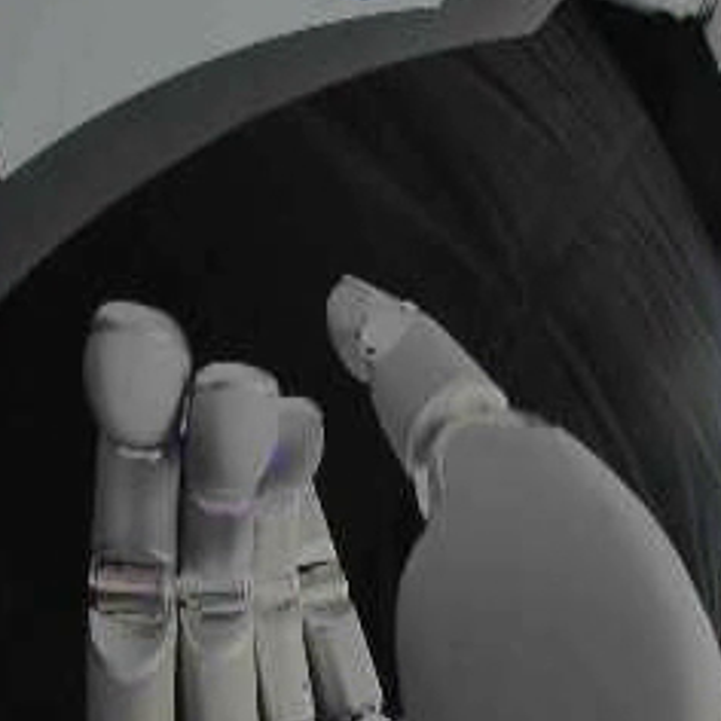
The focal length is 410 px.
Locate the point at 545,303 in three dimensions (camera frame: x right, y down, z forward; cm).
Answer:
(48.8, -13.7, 104.6)

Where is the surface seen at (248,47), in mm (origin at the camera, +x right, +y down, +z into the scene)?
(-72, -165, 244)

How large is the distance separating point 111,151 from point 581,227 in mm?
1400

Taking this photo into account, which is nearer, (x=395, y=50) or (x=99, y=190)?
(x=99, y=190)

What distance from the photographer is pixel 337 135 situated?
0.90 metres

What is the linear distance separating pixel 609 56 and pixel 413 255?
2.49m

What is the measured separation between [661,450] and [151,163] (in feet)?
4.85

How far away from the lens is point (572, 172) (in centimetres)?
136.9

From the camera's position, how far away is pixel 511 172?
1165 millimetres

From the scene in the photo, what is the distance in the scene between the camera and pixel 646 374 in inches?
47.84

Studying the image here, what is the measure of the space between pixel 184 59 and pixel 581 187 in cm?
151.4

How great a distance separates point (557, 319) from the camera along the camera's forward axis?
1050 millimetres

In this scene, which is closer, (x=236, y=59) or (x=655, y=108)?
(x=236, y=59)

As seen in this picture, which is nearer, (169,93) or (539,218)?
(169,93)

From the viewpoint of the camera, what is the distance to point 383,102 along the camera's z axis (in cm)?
100.8

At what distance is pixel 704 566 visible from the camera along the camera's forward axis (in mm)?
1110

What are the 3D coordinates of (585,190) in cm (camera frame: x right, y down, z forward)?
(80.4, -54.0, 137.3)

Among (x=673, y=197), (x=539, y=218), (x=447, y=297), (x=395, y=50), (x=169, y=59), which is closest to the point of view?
(x=169, y=59)

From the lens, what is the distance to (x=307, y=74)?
325 mm

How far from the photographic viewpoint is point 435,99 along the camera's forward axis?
1115 mm

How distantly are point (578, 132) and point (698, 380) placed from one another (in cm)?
98.9

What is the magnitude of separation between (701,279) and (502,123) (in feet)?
5.02

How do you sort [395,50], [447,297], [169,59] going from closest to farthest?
[169,59] < [395,50] < [447,297]
